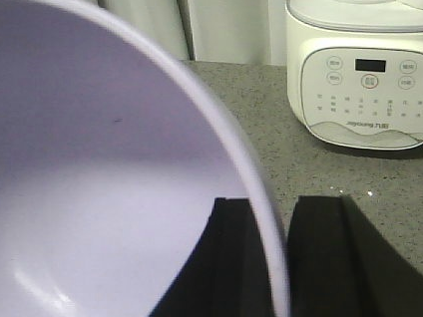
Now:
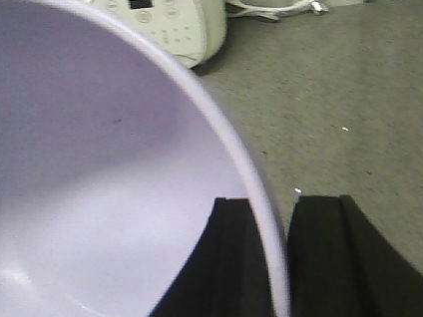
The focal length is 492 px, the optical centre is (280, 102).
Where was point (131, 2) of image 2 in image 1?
[358, 62]
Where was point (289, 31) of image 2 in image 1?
out of view
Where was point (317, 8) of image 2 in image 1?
out of view
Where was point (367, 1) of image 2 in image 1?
out of view
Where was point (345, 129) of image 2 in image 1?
out of view
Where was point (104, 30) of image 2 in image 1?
moved
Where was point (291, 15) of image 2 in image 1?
out of view
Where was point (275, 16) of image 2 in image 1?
out of view
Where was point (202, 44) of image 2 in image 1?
out of view
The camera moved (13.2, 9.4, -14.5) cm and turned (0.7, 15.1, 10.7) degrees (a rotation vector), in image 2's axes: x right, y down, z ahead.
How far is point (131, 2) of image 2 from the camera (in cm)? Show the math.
In image 1: (358, 62)
Lens distortion: small
Without the rotation = (358, 62) rotated by (-0.7, -15.1, -10.7) degrees = (220, 67)
Shift in x = 220 - 131 = 89 px
Pixels from centre = 220 - 280 = -60 px
Depth = (focal length × move right - pixels from centre × move ahead) / shift = (492 × 13.2 - (-60) × (-14.5)) / 89 = (6494.4 - 870) / 89 = 5624.4 / 89 = 63.2 cm
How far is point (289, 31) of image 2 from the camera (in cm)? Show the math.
In image 1: out of view, so can't triangulate
Depth by eye ≈ 82.2 cm
